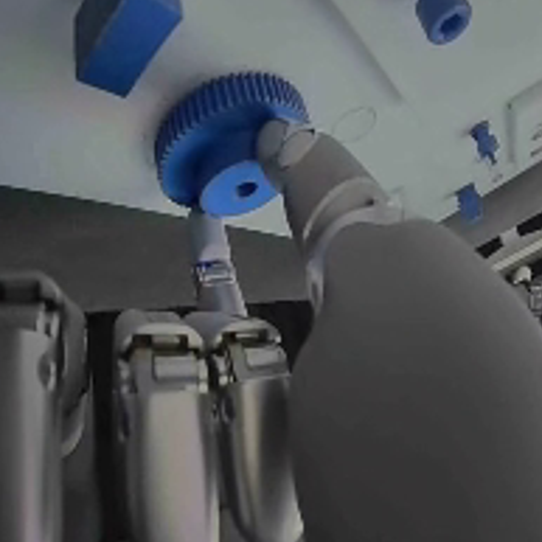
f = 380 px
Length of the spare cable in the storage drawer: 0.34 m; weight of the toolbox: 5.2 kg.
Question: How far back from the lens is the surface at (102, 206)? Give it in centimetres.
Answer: 16.5 cm

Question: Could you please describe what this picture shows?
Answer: A grey and silver robotic hand is gripping a blue toothed gear over a light-coloured surface, with several other blue parts nearby.

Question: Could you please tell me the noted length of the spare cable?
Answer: It is 0.34 m.

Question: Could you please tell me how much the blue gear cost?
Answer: I'm sorry, but the photo can't tell me its price.

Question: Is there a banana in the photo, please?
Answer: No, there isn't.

